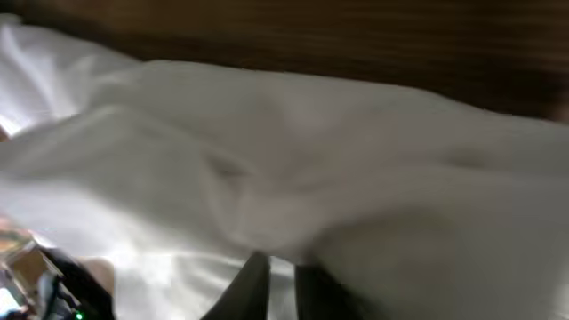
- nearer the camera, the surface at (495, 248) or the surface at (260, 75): surface at (495, 248)
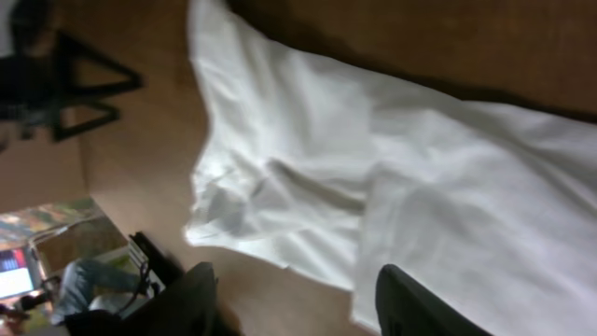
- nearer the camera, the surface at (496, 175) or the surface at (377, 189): surface at (496, 175)
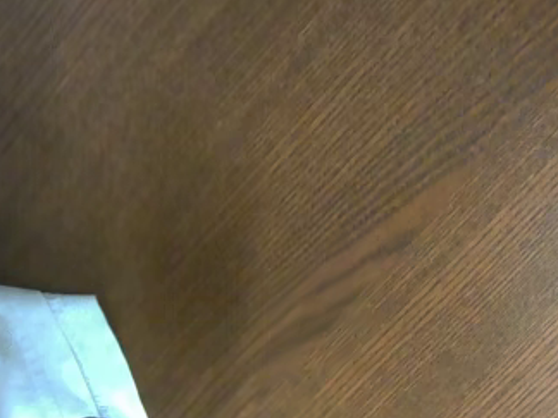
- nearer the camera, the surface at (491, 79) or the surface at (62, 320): surface at (491, 79)
